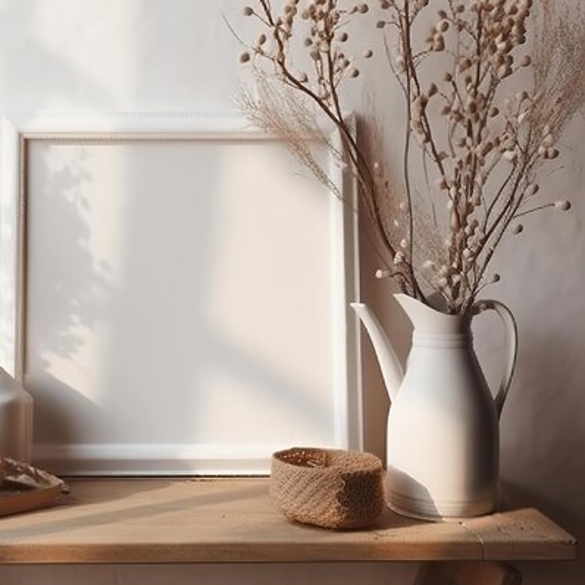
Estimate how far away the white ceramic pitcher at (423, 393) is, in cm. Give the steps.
Edge pixels: (419, 300), (421, 520)
Actual size ≈ 36.7 cm
Apparent size = √((421 - 419)² + (520 - 300)²) = 220 px
Focal length ≈ 1180 px
Distance = focal length × actual size / apparent size = 1180 × 36.7 / 220 = 196.8 cm
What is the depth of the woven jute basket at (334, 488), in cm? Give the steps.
Edge pixels: (270, 488), (383, 488)
Actual size ≈ 17.9 cm
Apparent size = 383 - 270 = 113 px
Distance = focal length × actual size / apparent size = 1180 × 17.9 / 113 = 186.9 cm
